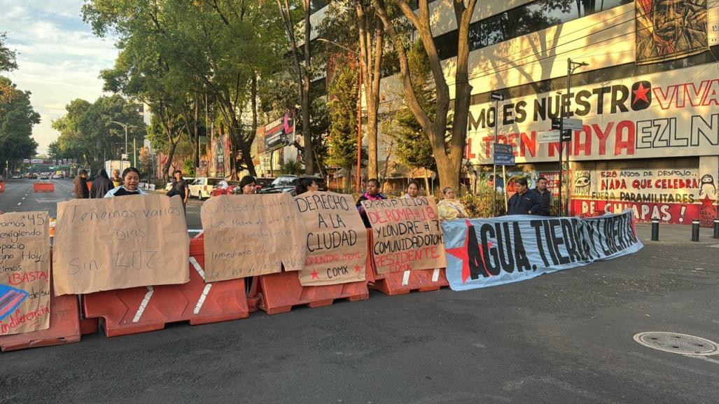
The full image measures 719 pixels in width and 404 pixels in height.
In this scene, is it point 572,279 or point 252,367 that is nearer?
point 252,367

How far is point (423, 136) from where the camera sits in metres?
26.2

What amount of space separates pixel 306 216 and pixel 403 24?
21965 millimetres

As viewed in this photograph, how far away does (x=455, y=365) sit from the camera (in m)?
4.40

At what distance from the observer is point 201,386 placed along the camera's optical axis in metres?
3.96

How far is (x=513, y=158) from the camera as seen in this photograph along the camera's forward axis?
54.1ft

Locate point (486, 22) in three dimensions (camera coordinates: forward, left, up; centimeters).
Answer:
(2542, -674, 948)

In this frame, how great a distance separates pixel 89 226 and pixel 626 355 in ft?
19.0

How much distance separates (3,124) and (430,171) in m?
63.3

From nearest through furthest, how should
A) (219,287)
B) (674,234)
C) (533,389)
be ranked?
(533,389) → (219,287) → (674,234)

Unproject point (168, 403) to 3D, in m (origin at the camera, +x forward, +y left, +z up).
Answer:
(3.64, 1.45, -1.53)

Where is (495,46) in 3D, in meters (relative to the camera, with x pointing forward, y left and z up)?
(24.86, -7.02, 8.04)

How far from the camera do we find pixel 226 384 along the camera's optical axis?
398 cm

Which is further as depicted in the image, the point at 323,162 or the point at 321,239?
the point at 323,162

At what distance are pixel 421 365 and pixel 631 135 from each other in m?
18.1

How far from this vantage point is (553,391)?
3852 millimetres

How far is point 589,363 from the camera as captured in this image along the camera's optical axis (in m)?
4.47

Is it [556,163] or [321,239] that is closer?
[321,239]

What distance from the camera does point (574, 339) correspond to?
5.15 m

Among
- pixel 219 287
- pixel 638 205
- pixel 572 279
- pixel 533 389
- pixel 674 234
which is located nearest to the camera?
pixel 533 389

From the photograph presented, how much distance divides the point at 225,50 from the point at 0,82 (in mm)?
37107

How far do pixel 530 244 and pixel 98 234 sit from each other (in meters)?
7.21

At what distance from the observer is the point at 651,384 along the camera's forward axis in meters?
3.98
